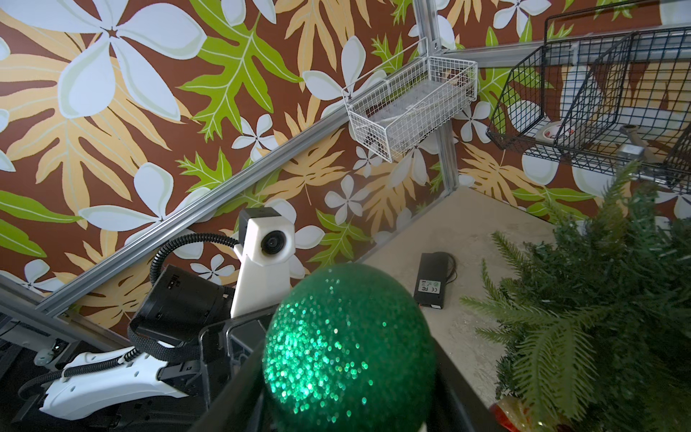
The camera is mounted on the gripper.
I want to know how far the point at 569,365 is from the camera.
0.17 m.
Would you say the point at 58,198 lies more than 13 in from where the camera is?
Yep.
